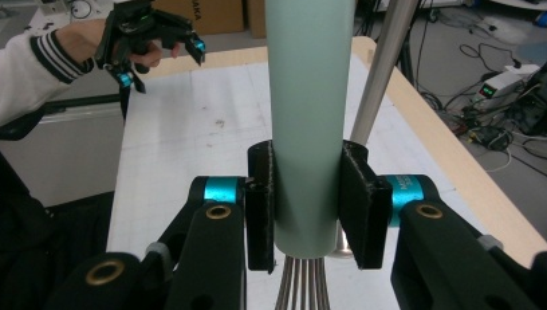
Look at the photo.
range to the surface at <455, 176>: 45.9 centimeters.
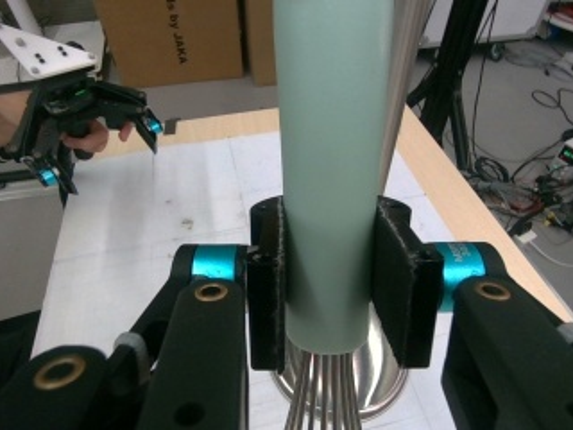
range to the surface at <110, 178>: 58.6 centimeters.
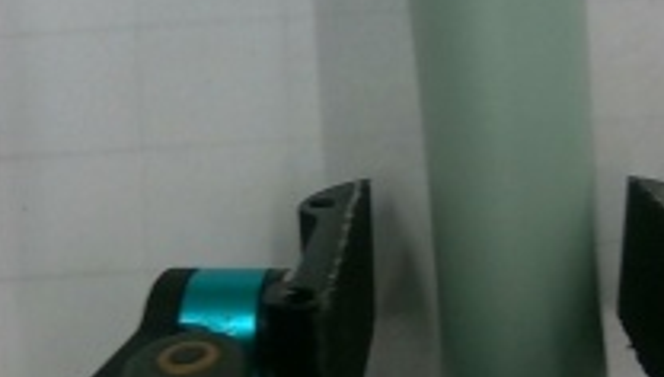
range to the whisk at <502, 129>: 8.9 centimeters.
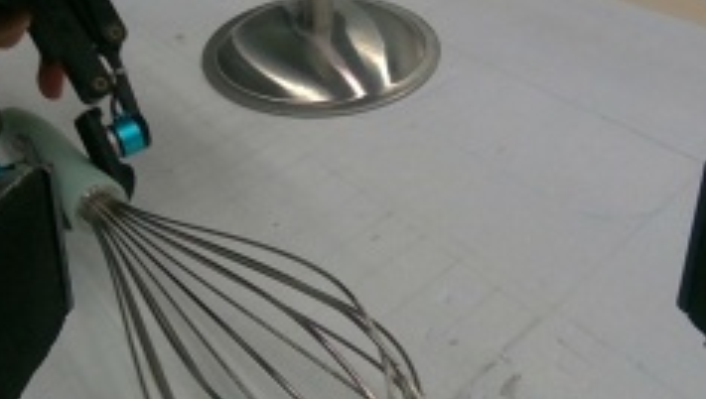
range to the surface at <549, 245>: 27.8 centimeters.
